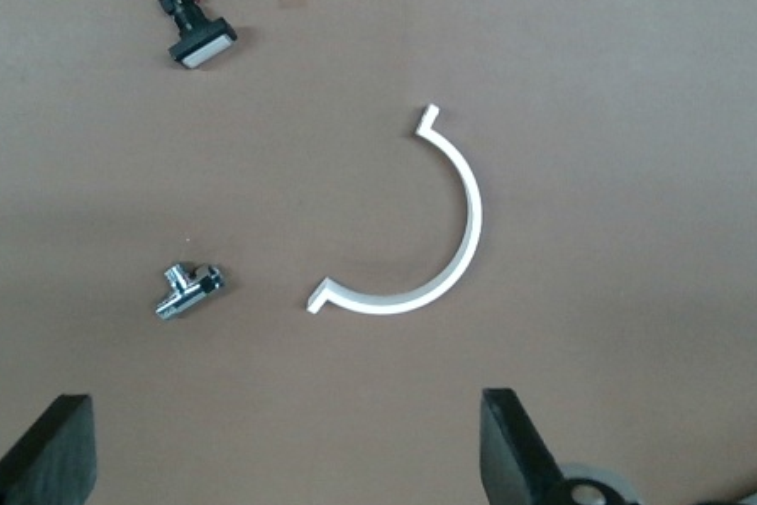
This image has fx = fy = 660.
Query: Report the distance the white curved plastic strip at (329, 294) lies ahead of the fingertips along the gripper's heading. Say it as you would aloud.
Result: Thirty-six centimetres
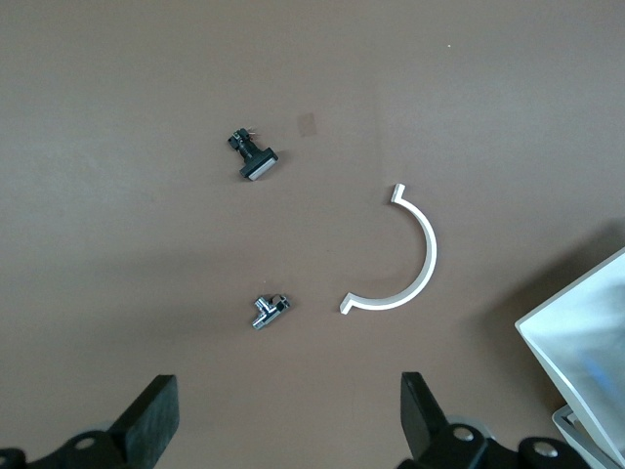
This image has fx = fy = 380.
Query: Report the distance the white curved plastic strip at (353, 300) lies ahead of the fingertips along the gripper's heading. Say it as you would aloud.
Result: Thirty-six centimetres
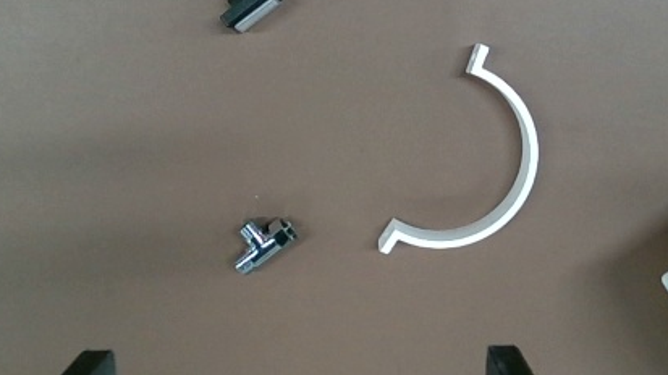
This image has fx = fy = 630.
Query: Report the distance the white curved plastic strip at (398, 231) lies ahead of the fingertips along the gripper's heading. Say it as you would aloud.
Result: Thirty-six centimetres
